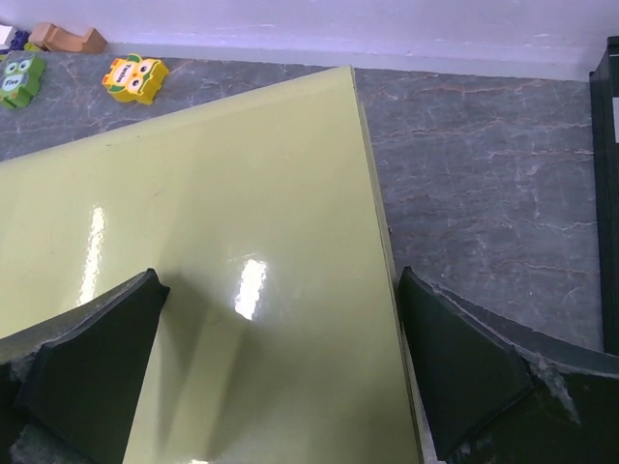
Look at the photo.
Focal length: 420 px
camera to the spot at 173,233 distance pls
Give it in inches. 5.9 in
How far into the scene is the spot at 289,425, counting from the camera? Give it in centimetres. 12.2 cm
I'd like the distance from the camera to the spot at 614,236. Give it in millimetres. 271 mm
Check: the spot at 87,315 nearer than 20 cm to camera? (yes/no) yes
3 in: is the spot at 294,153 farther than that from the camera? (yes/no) yes
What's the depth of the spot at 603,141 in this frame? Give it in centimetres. 30.3 cm
